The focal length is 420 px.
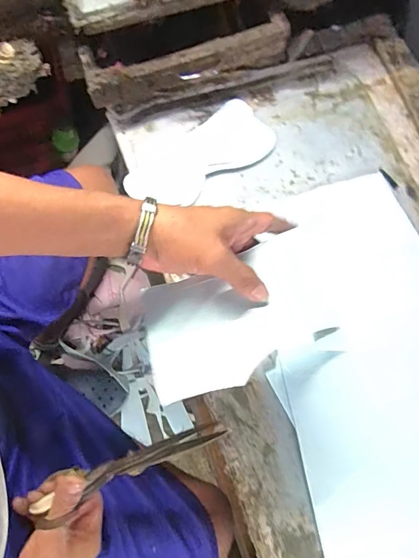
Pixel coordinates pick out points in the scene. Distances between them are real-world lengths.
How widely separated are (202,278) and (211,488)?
366 mm

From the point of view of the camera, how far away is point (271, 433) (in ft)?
1.934

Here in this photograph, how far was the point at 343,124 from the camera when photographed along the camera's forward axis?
0.717 metres

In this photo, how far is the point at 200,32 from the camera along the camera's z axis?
0.661m

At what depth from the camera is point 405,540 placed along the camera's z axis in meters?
0.586

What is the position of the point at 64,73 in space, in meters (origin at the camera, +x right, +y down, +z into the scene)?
(-0.240, -0.332, 0.625)

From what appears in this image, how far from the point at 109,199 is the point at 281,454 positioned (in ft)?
1.367

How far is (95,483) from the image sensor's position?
436 millimetres

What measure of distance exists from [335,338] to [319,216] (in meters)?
0.180

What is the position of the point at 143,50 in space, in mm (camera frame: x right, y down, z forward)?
(-115, -367, 647)

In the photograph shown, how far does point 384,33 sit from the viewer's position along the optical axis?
778 mm

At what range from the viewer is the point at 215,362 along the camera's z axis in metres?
0.397

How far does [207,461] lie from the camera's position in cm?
98.6

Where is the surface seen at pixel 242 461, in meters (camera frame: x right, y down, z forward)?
(0.030, 0.232, 0.570)

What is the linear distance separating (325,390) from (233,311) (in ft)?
0.875

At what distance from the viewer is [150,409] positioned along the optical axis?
0.980 m
